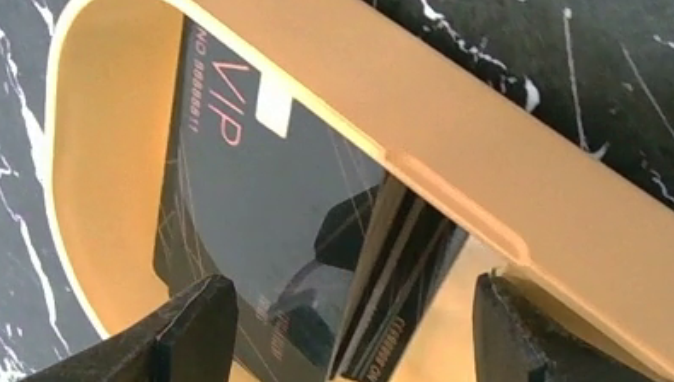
Prompt: From this vantage point, how far off is the spot at 367,237?
Response: 142 mm

Prompt: Using depth, how far is the spot at 367,237 from the spot at 101,329?
Response: 84 mm

Prompt: Measure the spot at 603,365 to the spot at 497,203, straight line.
Response: 27 mm

Prompt: How far apart are the spot at 463,193 and the spot at 147,377 in real space, point to point?
Response: 49 mm

Prompt: Give me the range from the camera to the spot at 497,203.
Response: 106 mm

Prompt: Which one is closer up, the spot at 101,329 or the spot at 603,365?
Response: The spot at 603,365

